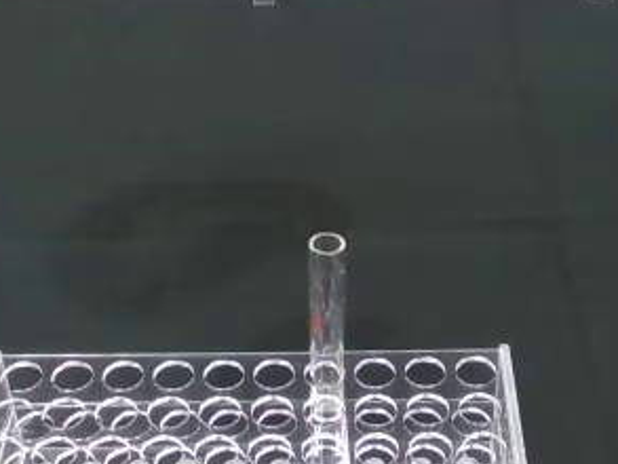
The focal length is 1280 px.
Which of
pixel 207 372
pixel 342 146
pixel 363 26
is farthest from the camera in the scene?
pixel 363 26

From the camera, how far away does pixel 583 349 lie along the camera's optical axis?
0.723m

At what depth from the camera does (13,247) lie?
804 mm

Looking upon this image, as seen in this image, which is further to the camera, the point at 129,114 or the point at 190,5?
the point at 190,5

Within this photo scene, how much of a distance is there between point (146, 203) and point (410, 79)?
234mm

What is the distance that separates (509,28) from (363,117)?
0.560 feet

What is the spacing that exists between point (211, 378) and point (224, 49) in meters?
0.416

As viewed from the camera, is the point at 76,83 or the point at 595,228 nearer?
the point at 595,228

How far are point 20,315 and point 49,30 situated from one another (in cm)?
33.6

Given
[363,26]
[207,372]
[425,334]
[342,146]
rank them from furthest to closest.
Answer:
[363,26], [342,146], [425,334], [207,372]

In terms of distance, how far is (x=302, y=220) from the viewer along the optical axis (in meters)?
0.822

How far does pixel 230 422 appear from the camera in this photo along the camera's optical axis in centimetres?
62.5

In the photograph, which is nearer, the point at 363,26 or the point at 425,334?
the point at 425,334

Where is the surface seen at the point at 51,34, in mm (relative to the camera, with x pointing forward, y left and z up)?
(1012, 199, 152)

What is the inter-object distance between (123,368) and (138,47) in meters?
0.415

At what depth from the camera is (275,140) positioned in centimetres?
89.3

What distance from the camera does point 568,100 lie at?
928mm

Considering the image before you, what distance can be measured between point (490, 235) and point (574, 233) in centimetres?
5.3

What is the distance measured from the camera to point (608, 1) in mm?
1042

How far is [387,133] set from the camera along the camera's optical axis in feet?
2.946

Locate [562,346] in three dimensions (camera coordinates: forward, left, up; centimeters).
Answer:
(72.5, -14.4, -6.5)

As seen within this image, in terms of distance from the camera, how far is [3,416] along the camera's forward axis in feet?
2.054

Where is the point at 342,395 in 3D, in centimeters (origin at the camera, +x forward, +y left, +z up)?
(61.7, -1.6, -7.9)
